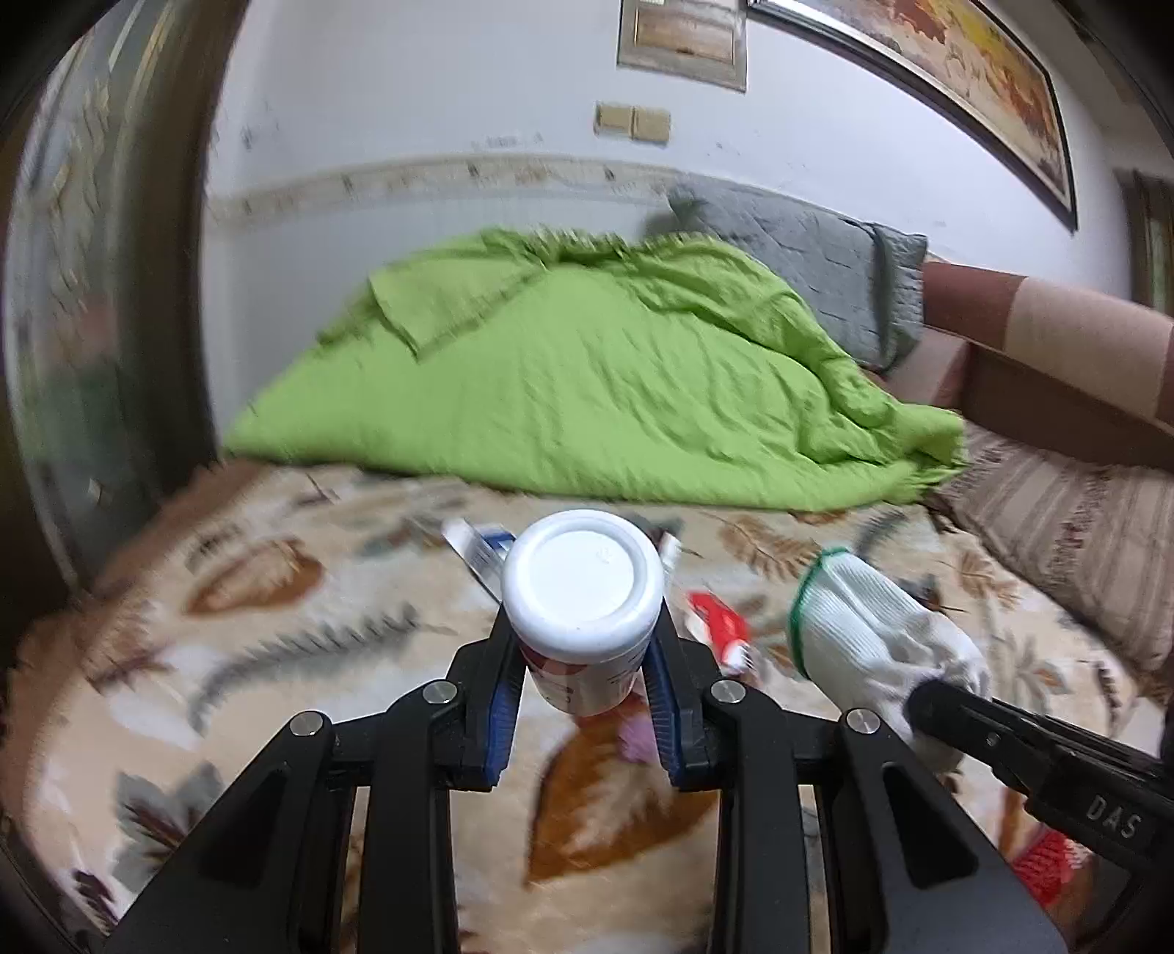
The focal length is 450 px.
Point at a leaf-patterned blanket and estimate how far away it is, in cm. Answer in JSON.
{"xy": [320, 588], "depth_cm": 37.4}
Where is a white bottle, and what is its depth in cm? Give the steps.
Position in the image: (585, 577)
Opposite edges: (518, 637), (664, 579)
Apparent span = sqrt((664 - 518)^2 + (637 - 579)^2) = 157 px
Actual span ≈ 2.7 cm
Distance from the camera = focal length * actual span / apparent span = 450 * 2.7 / 157 = 7.7 cm
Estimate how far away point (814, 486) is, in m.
0.629
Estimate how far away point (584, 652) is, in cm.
7.1
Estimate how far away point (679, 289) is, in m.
0.793
